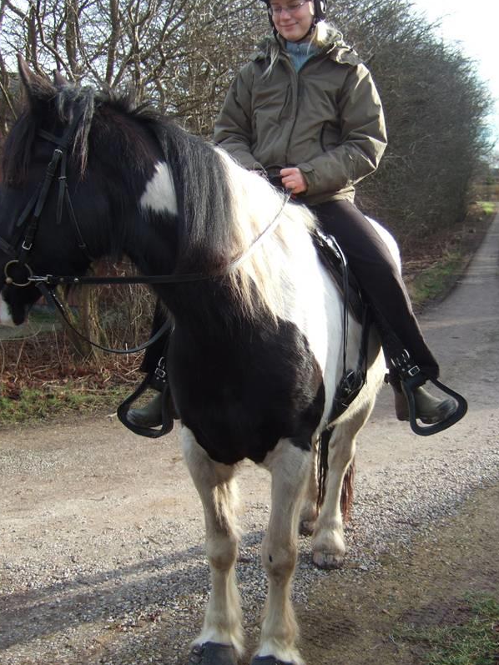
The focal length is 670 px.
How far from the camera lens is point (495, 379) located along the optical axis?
26.8ft

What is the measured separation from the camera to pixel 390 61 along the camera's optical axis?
47.7 ft

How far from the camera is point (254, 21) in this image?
28.6ft

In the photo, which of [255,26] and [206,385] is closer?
[206,385]

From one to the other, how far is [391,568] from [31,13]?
6699 millimetres

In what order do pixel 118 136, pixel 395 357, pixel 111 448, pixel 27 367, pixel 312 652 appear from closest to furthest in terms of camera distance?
pixel 118 136
pixel 312 652
pixel 395 357
pixel 111 448
pixel 27 367

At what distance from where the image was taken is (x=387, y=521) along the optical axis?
442 cm

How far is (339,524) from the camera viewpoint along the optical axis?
4.04 metres

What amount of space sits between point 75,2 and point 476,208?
41242 mm

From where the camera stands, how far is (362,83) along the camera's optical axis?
132 inches

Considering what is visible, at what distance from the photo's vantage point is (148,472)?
517 centimetres

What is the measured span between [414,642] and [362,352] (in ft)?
4.62

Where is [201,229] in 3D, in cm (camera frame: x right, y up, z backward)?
(-17, 37, -241)

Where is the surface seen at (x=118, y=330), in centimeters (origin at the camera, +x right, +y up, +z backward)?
(-173, 2, -876)

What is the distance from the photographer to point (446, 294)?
1547 cm

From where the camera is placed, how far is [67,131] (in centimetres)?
232

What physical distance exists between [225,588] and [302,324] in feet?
4.23

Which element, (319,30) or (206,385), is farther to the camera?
(319,30)

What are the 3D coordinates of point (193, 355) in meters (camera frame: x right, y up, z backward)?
(-0.22, -0.09, -2.63)

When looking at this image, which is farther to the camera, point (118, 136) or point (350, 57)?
point (350, 57)

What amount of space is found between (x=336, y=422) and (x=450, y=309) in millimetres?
10566

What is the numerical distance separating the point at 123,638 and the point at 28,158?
7.14 ft

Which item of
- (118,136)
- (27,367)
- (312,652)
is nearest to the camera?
(118,136)
